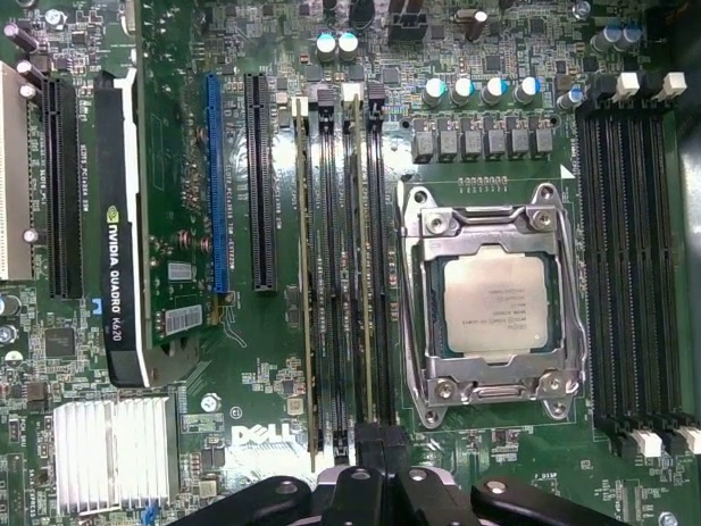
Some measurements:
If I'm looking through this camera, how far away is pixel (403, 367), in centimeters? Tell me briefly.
The distance from the camera to pixel (403, 367) is 19.0 cm.
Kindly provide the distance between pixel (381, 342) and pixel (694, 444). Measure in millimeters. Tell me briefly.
distance from pixel (381, 342) to pixel (694, 444) is roughly 132 mm
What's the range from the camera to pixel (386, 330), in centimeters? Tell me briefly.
Seen from the camera, pixel (386, 330) lies at a depth of 19.1 cm.
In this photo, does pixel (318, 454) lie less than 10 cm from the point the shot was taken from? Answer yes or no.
no
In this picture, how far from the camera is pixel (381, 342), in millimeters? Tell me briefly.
The estimated depth of pixel (381, 342) from the camera is 190 mm.
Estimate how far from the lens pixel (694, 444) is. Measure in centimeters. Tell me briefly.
The range from the camera to pixel (694, 444) is 17.7 cm.
